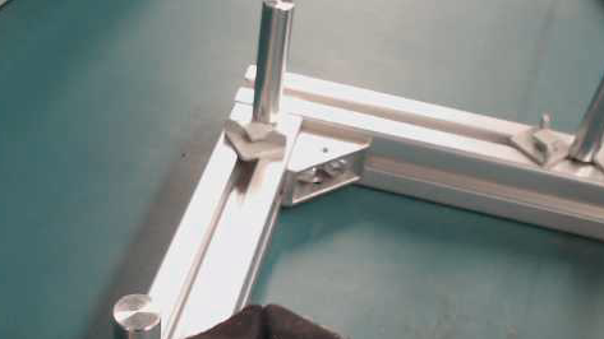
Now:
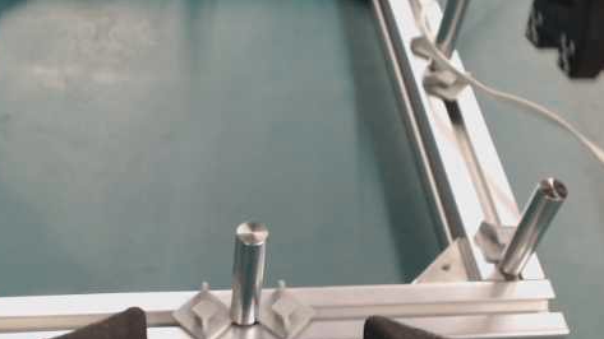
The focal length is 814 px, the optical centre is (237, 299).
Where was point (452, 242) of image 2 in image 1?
out of view
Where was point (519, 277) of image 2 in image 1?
out of view
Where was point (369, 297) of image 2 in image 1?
out of view
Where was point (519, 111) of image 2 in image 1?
out of view
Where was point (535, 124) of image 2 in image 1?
out of view
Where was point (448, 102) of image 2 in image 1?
out of view
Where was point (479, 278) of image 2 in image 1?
out of view
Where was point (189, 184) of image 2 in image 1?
out of view
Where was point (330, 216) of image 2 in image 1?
out of view
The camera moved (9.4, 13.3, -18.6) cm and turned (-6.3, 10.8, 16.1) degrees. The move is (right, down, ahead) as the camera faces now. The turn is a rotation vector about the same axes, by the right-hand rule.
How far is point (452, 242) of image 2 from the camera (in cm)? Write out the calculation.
Match in image 1: out of view, so can't triangulate
Depth by eye ≈ 39.2 cm
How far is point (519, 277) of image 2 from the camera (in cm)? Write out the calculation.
Match in image 1: out of view, so can't triangulate
Depth by eye ≈ 37.3 cm
